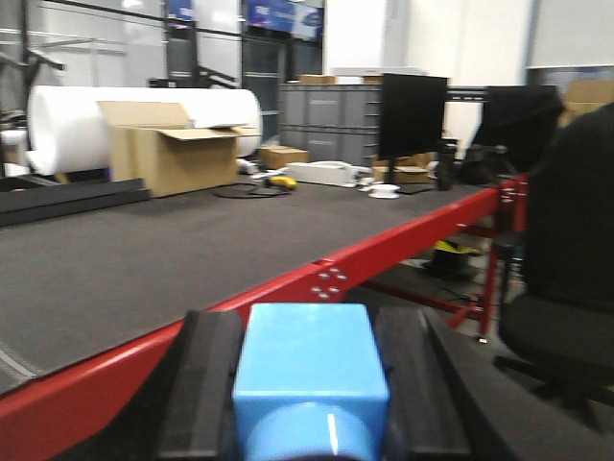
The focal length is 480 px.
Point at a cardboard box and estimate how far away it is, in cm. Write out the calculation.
Location: (275, 157)
Endpoints: (260, 157), (308, 157)
Size in pixels = 308 - 260 = 48 px
Real size: about 24.0 cm
Distance = focal length * real size / size in pixels = 480 * 24.0 / 48 = 240.0 cm
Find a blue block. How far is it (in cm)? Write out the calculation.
Location: (310, 393)
Endpoints: (235, 382), (385, 382)
Size in pixels = 385 - 235 = 150 px
Real size: about 2.8 cm
Distance = focal length * real size / size in pixels = 480 * 2.8 / 150 = 9.0 cm
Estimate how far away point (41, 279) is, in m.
1.017
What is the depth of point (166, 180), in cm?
174.2
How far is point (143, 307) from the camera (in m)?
0.884
